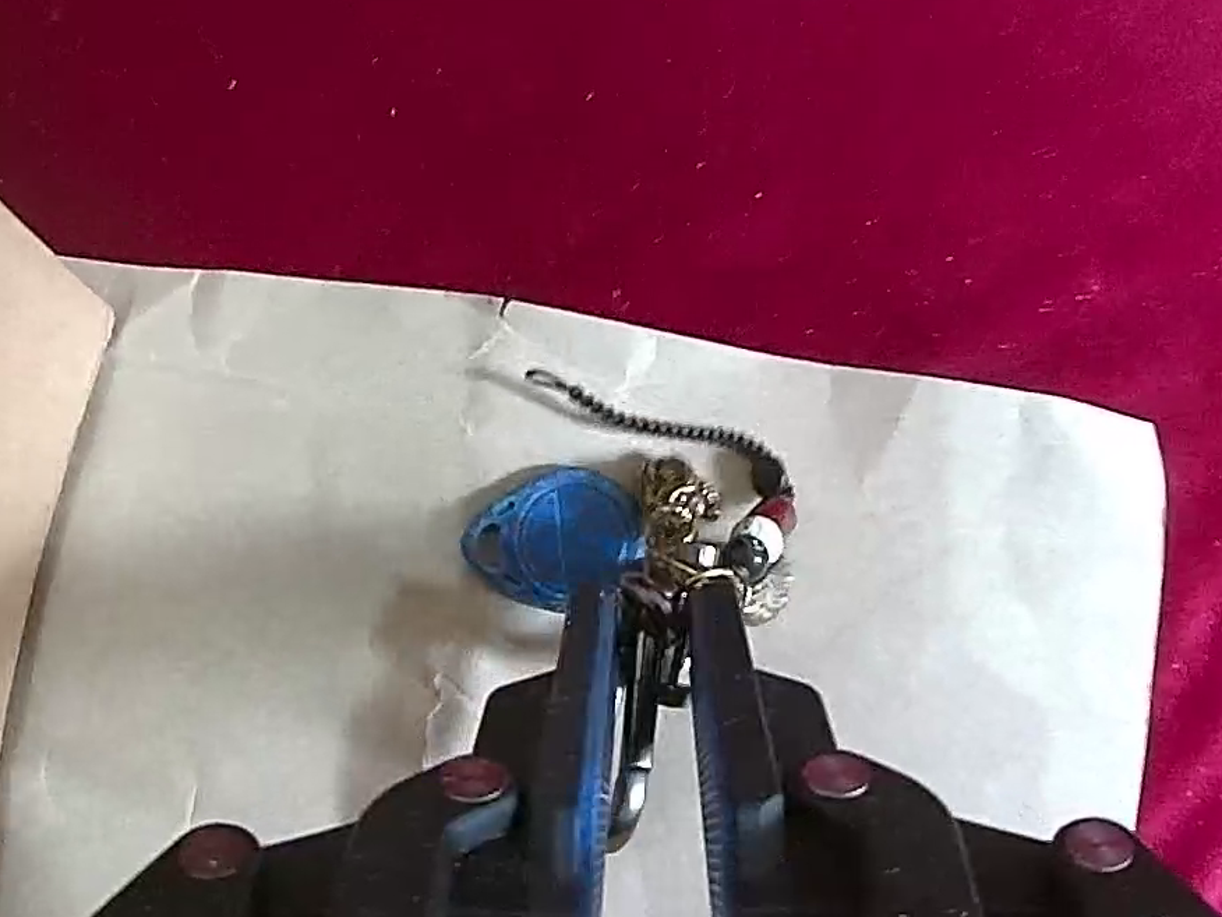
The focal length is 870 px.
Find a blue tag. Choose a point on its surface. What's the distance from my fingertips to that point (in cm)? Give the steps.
Where the fingertips would meet: pixel (656, 633), depth ≈ 12.9 cm
Blue tag: pixel (550, 538), depth ≈ 15.3 cm
Ahead = object depth − fingertip depth = 15.3 − 12.9 = 2.4 cm
Right of the fingertips ≈ -1.9 cm
Down from the fingertips ≈ -1.1 cm
Straight-line distance = √(ahead² + right² + down²) = √(2.4² + (-1.9)² + (-1.1)²) = 3.3 cm
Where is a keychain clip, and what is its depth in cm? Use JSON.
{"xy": [647, 677], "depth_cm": 13.5}
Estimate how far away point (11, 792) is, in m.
0.13
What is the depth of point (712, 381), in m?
0.17
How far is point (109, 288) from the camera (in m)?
0.18
